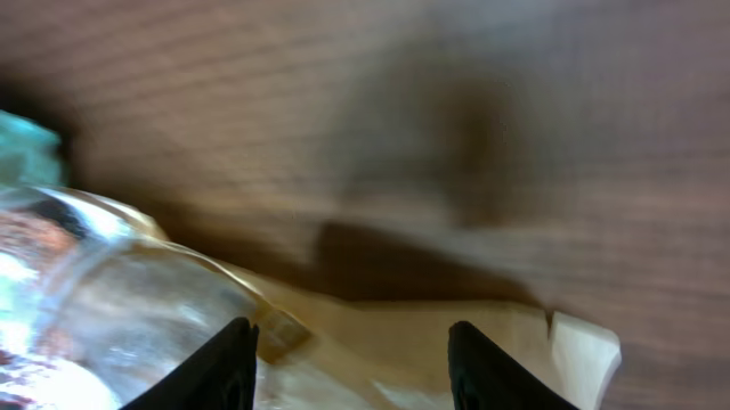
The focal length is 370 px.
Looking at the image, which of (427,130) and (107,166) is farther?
(107,166)

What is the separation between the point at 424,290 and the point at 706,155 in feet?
0.301

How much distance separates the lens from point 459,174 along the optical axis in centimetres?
11.9

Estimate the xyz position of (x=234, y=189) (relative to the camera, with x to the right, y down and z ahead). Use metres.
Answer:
(-0.048, -0.005, 0.139)

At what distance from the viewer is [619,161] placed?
0.354ft

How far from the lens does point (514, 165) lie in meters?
0.115

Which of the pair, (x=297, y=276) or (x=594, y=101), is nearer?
(x=594, y=101)

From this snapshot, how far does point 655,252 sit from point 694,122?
3.9 centimetres

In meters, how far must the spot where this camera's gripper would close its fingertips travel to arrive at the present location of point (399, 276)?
0.042

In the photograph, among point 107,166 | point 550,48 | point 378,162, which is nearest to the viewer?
point 550,48

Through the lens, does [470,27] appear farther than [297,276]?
No

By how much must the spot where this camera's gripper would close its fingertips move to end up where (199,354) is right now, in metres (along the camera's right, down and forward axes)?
(-0.032, -0.005, -0.023)

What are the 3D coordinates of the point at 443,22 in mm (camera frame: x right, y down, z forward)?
(24, -54, 109)

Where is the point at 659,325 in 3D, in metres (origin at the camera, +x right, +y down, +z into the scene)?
(0.096, 0.039, 0.118)

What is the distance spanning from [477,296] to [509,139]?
2.16 inches

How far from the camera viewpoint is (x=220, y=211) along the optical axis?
0.470 feet

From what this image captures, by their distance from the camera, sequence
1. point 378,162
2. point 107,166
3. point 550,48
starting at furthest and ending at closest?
point 107,166 → point 378,162 → point 550,48

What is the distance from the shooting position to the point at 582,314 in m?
0.123

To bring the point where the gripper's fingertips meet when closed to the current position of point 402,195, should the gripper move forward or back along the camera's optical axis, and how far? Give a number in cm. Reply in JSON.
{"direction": "forward", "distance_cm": 3.1}

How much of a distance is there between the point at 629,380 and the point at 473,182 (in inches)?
3.44

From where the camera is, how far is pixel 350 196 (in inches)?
5.11

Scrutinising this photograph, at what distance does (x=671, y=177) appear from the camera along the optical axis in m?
0.106

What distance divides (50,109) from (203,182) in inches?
2.85

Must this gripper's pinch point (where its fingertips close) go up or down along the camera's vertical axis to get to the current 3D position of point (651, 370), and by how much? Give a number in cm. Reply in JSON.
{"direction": "down", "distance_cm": 2.1}

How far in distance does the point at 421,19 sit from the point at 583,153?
0.062m

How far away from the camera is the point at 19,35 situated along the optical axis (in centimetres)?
14.2

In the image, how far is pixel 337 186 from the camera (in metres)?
0.130
